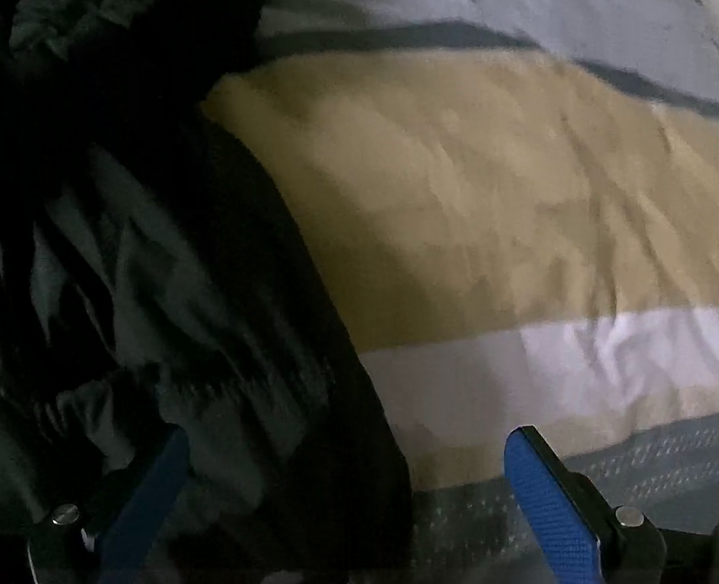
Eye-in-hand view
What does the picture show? A gripper with blue pads is held over a dark, gathered piece of fabric lying on a striped cloth in tan, white and grey.
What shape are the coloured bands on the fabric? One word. Stripes
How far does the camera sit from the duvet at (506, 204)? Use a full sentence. Along the camera's viewing axis, the duvet at (506, 204) is 7.8 in out.
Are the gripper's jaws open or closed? The gripper's jaws are open.
